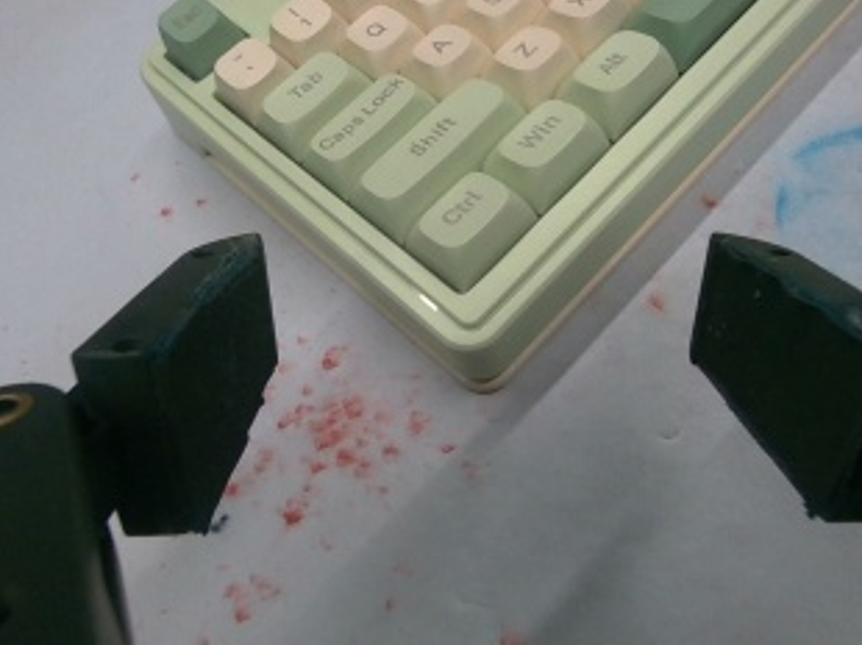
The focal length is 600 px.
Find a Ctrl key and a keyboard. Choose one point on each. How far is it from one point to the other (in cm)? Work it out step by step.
Ctrl key: pixel (479, 218), depth ≈ 11.8 cm
Keyboard: pixel (471, 126), depth ≈ 12.8 cm
Difference in the image plane ≈ 2.1 cm
Depth difference = 12.8 − 11.8 = 1.0 cm
Total distance = √(difference in the image plane² + depth difference²) = √(2.1² + 1.0²) = 2.3 cm
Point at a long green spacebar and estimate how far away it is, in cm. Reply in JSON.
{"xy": [688, 12], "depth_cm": 13.0}
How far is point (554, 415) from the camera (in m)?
0.126
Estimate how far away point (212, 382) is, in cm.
8.3
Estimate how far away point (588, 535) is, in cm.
11.4
